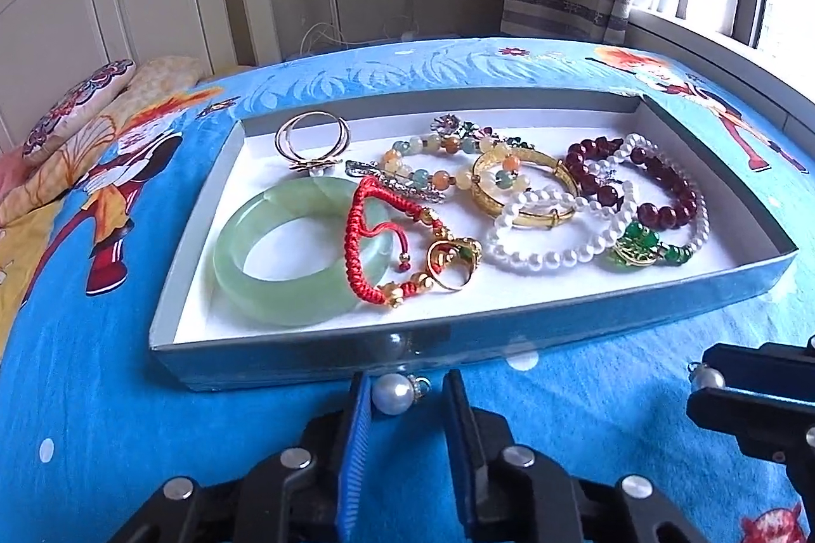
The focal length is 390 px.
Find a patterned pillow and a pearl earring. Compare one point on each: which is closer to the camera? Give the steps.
Patterned pillow: pixel (104, 85), depth ≈ 60.5 cm
Pearl earring: pixel (393, 393), depth ≈ 12.1 cm
Compare the depths: 12.1 < 60.5
Answer: pearl earring
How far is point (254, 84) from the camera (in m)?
0.354
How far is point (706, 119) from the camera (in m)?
0.289
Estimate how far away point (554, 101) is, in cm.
23.5
